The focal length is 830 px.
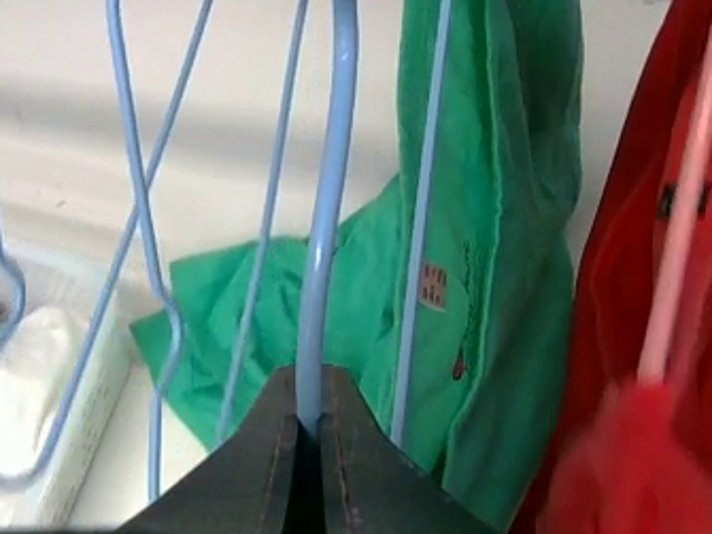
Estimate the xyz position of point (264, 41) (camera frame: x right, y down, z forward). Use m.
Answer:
(-0.081, -0.198, 0.733)

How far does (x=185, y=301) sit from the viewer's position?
62.2cm

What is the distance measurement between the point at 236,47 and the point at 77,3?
0.643 ft

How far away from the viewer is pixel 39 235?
27.90 inches

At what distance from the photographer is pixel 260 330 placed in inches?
23.62

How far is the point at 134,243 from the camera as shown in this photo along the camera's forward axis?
2.233 feet

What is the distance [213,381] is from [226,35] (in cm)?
33.1

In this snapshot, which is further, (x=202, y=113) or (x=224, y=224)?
(x=202, y=113)

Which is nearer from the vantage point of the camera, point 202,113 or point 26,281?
point 26,281

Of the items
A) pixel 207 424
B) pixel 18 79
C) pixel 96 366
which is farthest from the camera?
pixel 18 79

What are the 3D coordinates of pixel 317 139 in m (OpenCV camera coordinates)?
(-0.032, -0.103, 0.676)

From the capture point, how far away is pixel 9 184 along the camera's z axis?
740mm

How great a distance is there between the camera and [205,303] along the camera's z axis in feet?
2.033

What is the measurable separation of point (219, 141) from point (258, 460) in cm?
62.4

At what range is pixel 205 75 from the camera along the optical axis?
0.734 metres

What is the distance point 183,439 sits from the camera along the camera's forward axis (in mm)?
600

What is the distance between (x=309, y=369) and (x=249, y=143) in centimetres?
58.2

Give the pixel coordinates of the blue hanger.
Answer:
(338,90)
